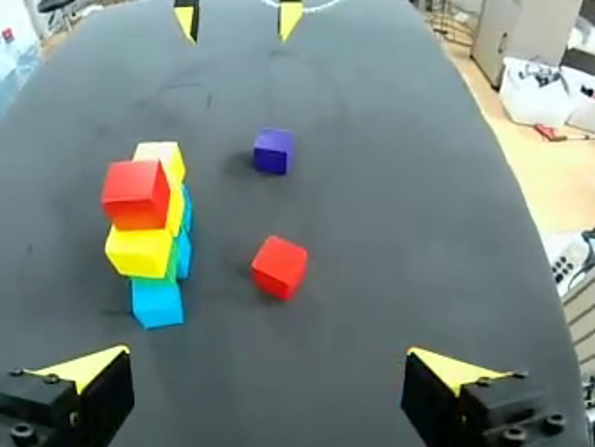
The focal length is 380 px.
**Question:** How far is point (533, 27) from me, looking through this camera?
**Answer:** 145.1cm.

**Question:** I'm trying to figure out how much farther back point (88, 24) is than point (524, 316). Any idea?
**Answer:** 33.1cm.

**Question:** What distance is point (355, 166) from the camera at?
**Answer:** 36.6cm.

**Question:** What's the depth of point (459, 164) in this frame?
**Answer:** 37.1cm.

